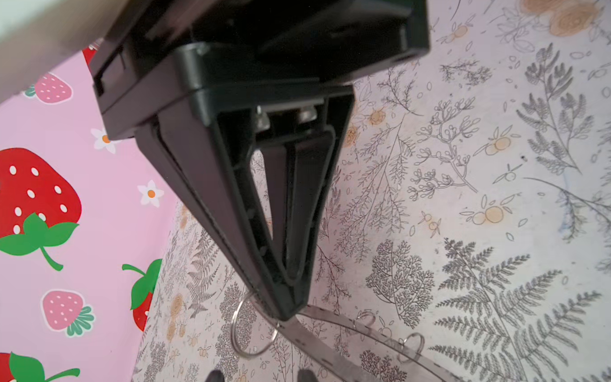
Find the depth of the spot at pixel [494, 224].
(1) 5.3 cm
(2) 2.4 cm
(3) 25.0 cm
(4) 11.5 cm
(3) 25.0 cm
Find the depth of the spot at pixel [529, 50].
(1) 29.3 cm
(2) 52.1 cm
(1) 29.3 cm
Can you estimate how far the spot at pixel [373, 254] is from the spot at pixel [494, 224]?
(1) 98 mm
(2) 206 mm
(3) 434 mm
(1) 98 mm
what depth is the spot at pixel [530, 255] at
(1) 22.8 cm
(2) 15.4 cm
(1) 22.8 cm
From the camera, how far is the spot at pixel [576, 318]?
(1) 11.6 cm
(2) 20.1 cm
(2) 20.1 cm
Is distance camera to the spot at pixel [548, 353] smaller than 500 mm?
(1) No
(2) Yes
(2) Yes
